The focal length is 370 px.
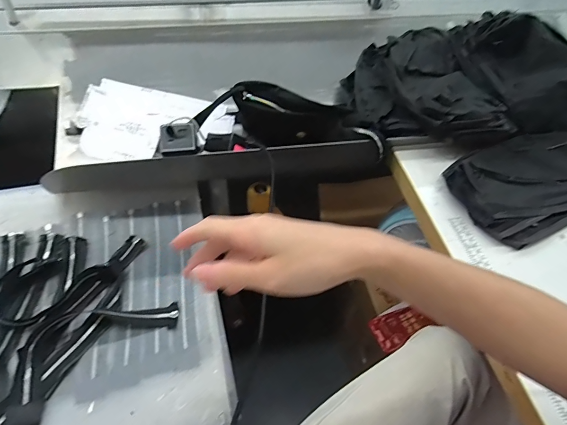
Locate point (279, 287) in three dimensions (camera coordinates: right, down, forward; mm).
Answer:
(-3, 51, 259)

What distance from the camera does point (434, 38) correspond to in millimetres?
696

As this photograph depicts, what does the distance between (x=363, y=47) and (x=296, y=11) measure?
0.195 m

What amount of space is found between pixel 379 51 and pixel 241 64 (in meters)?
0.286

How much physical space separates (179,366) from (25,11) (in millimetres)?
789

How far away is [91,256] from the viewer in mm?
609

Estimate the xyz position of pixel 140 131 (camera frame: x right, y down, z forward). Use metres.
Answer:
(-0.272, -0.155, 0.703)

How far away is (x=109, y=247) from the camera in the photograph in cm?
61.9

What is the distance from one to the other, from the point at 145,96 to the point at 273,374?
3.023 ft

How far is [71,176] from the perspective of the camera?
0.661 meters

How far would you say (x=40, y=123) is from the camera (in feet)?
2.694

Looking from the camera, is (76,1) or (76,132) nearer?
(76,132)

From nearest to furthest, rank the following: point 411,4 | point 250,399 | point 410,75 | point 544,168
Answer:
point 544,168 < point 410,75 < point 411,4 < point 250,399

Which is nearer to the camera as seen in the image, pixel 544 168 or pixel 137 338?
pixel 137 338

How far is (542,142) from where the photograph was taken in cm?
59.3

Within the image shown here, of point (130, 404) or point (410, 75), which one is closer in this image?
point (130, 404)

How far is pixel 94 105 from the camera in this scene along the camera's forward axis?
0.713m

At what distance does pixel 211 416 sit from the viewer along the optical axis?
0.459 m

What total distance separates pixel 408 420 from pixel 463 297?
0.304m

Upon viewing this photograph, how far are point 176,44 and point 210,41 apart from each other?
0.073 meters

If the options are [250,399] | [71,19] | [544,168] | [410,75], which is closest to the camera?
[544,168]

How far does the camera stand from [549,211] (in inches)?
21.01

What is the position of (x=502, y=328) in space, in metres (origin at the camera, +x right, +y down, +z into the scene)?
(0.149, 0.079, 0.258)
